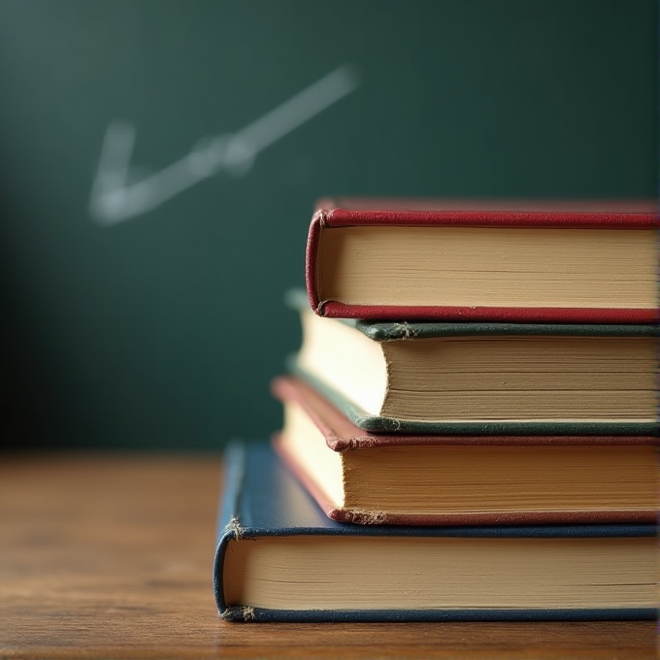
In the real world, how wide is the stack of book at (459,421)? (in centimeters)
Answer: 16.2 cm
